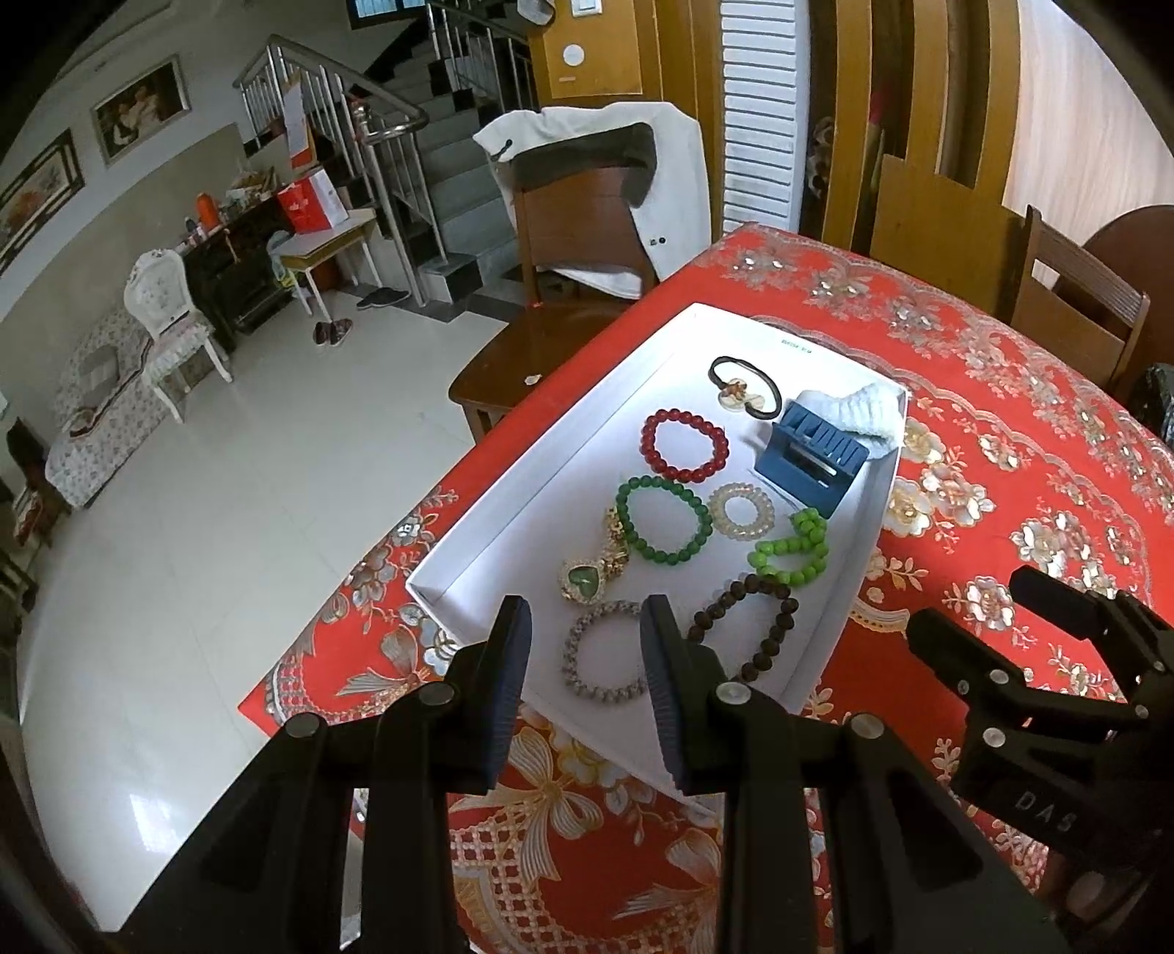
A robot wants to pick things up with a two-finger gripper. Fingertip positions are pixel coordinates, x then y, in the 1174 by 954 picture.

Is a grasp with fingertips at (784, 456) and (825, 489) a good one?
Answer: No

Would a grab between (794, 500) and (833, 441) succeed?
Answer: Yes

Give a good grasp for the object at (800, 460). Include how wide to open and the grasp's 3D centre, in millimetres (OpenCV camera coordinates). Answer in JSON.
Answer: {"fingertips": [[756, 434], [863, 503]], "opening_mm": 88, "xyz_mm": [147, -17, 274]}

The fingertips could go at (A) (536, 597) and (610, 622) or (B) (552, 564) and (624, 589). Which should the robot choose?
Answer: B

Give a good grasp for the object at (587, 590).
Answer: [[533, 575], [643, 583]]

